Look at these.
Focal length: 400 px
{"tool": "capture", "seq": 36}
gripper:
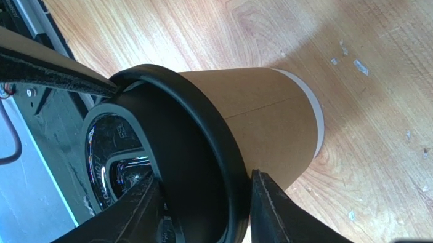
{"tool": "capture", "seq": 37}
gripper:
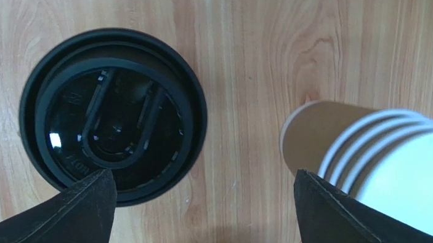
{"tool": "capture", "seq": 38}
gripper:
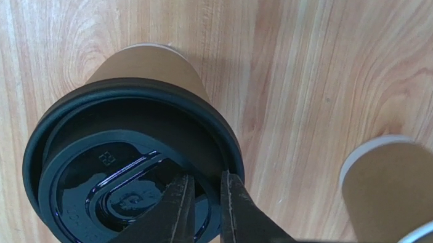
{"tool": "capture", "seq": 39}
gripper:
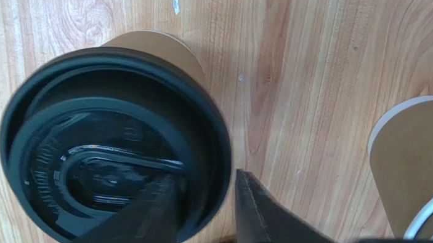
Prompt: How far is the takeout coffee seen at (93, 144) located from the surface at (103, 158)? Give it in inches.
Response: 0.2 inches

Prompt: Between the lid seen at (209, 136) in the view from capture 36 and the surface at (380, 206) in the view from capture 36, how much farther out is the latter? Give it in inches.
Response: 2.6 inches

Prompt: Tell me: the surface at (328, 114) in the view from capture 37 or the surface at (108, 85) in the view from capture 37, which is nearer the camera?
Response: the surface at (108, 85) in the view from capture 37

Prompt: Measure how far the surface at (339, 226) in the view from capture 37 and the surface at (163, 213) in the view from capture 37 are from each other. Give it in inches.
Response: 8.9 inches

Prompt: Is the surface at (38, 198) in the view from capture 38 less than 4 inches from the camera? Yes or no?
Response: no

